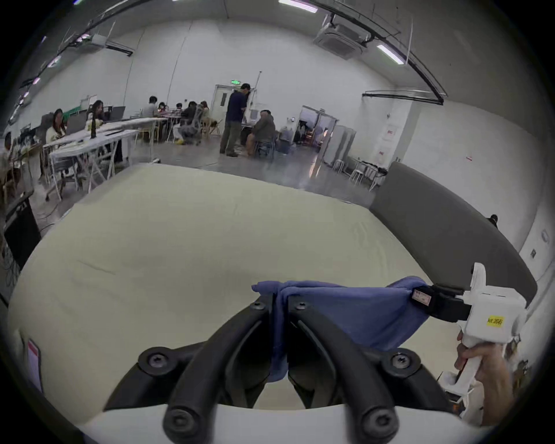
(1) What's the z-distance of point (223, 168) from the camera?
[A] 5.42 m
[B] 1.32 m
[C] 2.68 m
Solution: [C]
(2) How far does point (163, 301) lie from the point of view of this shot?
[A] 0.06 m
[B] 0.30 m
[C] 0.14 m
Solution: [B]
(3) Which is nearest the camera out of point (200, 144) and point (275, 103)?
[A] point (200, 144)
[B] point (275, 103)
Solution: [A]
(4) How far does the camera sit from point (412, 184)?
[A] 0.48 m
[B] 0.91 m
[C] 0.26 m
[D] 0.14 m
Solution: [B]
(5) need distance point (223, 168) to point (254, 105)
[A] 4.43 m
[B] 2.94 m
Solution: [A]
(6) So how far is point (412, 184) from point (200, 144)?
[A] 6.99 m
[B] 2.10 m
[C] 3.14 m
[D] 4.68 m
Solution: [D]
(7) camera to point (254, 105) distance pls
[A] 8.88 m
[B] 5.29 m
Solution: [B]
